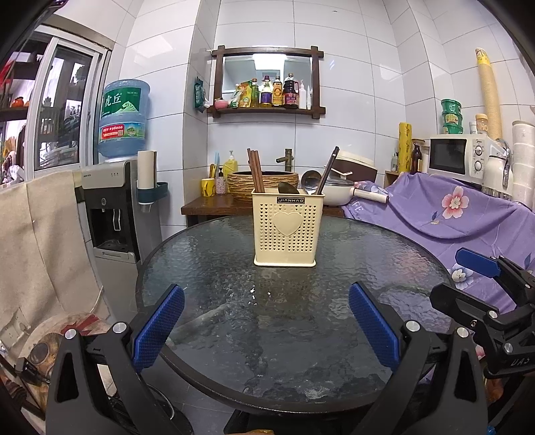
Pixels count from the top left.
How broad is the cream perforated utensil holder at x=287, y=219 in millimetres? 130 mm
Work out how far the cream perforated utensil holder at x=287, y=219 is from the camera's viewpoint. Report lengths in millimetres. 398 mm
